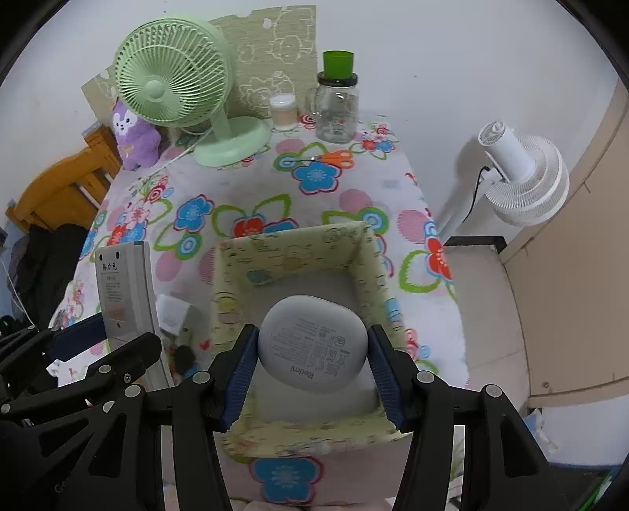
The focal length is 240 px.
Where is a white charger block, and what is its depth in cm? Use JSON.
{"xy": [311, 341], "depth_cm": 10.5}
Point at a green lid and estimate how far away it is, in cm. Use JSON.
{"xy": [337, 61], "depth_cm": 28.3}
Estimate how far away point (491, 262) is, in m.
1.092
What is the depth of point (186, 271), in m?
0.325
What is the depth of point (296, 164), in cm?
41.1
